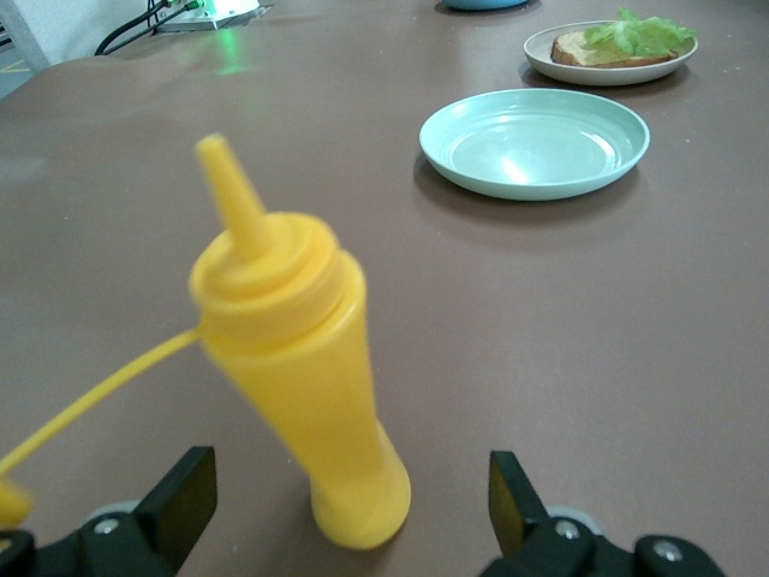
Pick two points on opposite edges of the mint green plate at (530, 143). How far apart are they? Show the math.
Actual span ≈ 19.1 cm
Opposite edges: (421, 144), (648, 144)
Span in the image = 648 - 421 = 227 px
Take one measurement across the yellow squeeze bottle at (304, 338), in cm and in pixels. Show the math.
Actual span ≈ 4.0 cm
Opposite edges: (212, 359), (365, 325)
Span in the image = √((365 - 212)² + (359 - 325)²) = 157 px
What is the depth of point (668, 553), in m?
0.093
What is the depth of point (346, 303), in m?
0.109
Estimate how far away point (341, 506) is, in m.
0.174
